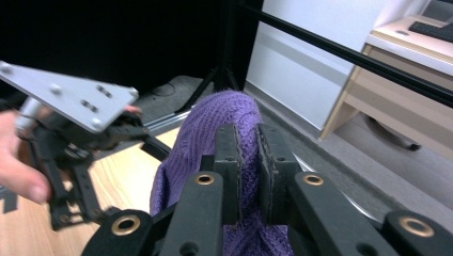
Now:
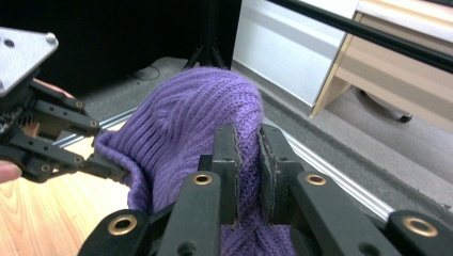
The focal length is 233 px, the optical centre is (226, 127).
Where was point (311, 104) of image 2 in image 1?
[320, 127]
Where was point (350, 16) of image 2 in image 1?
[360, 48]
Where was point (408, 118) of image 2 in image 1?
[417, 147]
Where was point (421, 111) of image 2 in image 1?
[428, 141]
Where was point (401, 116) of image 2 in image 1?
[410, 145]
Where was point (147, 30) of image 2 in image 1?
[167, 51]
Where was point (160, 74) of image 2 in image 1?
[176, 90]
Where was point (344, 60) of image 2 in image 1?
[353, 87]
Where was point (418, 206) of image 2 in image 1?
hidden
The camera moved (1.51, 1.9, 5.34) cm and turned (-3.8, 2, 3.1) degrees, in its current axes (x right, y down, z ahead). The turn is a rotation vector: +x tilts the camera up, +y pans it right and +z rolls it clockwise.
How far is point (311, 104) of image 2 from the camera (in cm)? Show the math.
Match in image 1: (320, 127)
Lens distortion: small
Without the rotation = (320, 127) rotated by (3.8, -2, -3.1) degrees = (310, 107)
Shift in y = 107 - 104 = 3 px, too small to triangulate
Depth by eye ≈ 149.0 cm
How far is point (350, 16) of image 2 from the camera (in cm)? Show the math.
Match in image 1: (360, 48)
Lens distortion: small
Without the rotation = (360, 48) rotated by (3.8, -2, -3.1) degrees = (348, 25)
Shift in y = 25 - 16 = 9 px, too small to triangulate
Depth by eye ≈ 110.8 cm
